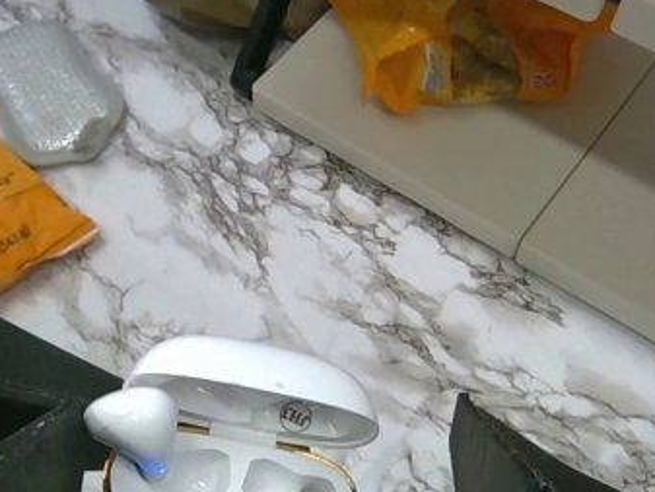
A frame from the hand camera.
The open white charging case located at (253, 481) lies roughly 0.7 in from the fingertips.
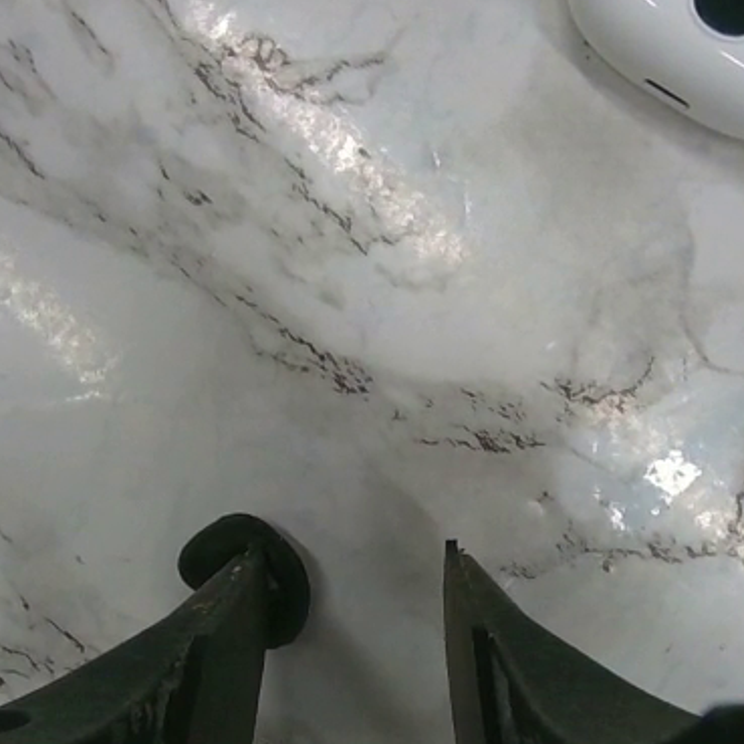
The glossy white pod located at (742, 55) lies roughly 4.3 in from the fingertips.
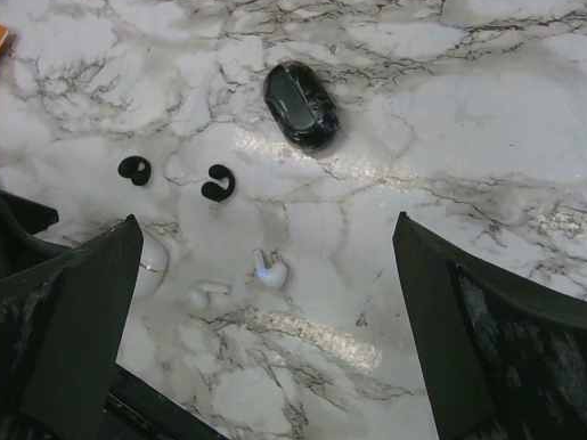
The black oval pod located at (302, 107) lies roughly 6.1 in from the fingertips.
